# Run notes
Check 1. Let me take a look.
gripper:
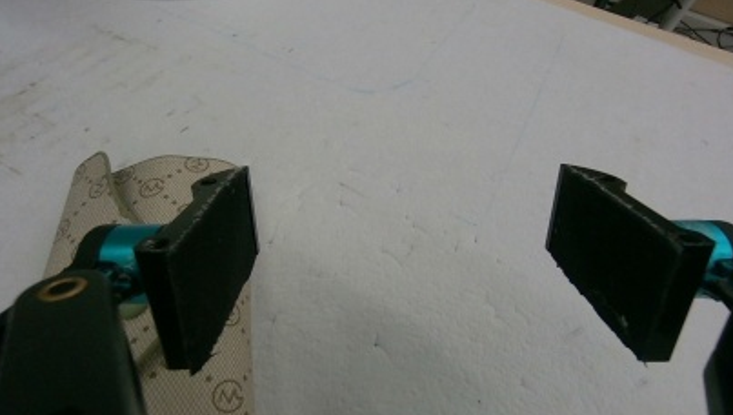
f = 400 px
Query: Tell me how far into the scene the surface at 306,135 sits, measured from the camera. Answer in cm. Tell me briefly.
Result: About 20.0 cm from the camera.
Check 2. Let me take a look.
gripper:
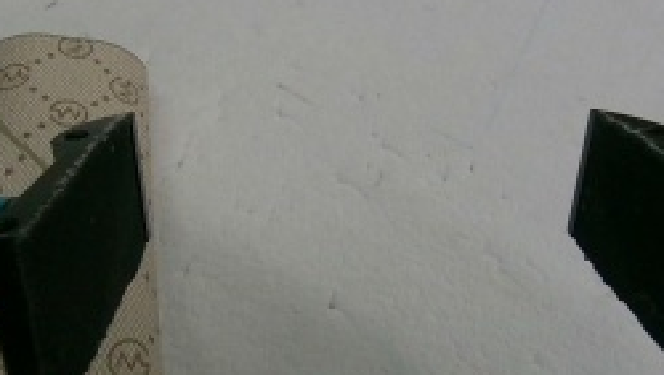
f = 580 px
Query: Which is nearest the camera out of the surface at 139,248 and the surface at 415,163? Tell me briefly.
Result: The surface at 139,248 is closer to the camera.
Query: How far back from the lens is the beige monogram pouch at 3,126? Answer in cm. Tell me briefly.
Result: 12.6 cm.
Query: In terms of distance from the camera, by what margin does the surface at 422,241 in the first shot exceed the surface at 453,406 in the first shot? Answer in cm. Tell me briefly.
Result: Roughly 3.8 cm.
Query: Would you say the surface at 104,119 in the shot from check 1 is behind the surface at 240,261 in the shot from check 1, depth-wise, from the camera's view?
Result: yes
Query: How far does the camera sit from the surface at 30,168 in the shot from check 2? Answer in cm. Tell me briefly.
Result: Roughly 11.6 cm.
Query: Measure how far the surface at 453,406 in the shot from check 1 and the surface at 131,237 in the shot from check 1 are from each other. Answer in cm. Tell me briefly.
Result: That's roughly 11.0 cm.
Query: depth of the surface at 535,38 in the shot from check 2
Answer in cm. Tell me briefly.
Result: Maybe 21.8 cm.
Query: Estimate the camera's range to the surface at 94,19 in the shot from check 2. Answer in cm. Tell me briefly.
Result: The depth is 18.8 cm.
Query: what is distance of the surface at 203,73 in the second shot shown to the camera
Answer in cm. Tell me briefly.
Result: I'd estimate 18.2 cm.
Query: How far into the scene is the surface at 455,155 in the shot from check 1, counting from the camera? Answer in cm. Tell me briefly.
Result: About 20.2 cm.
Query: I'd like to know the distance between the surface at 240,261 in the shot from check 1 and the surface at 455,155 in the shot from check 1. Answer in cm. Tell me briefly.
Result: Just about 13.5 cm.
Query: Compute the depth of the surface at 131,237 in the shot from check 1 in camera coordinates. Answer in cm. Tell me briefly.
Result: Looks like 8.0 cm.
